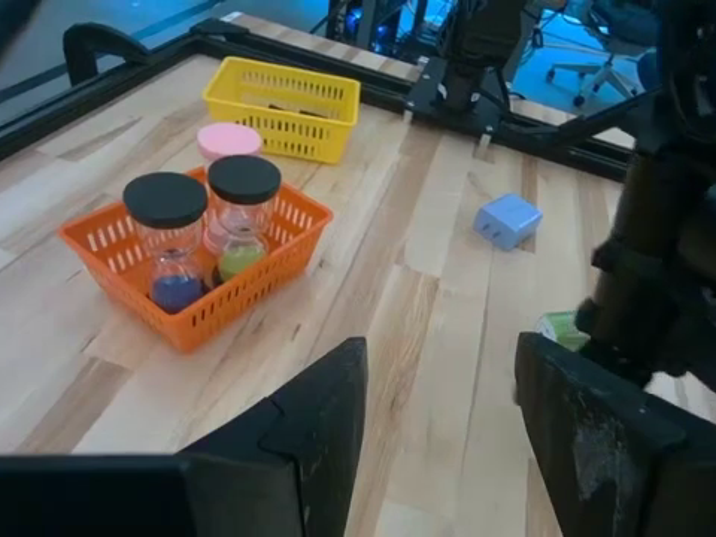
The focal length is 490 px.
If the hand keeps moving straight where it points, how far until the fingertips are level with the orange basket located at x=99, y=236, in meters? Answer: 0.219m.
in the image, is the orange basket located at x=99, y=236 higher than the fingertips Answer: Yes.
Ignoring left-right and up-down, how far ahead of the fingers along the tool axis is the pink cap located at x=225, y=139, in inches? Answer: 10.0in.
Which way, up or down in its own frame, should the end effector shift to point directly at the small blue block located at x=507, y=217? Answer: Down.
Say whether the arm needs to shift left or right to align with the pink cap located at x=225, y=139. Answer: Left.
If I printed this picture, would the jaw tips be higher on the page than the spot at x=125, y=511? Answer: Yes.
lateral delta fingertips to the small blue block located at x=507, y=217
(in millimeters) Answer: Right by 93mm.
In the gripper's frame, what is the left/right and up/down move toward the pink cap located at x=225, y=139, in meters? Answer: Left by 0.136m, up by 0.028m.
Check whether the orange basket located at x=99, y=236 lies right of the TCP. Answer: No.
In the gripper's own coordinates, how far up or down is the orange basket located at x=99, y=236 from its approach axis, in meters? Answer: Down by 0.033m.
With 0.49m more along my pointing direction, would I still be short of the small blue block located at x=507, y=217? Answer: No.
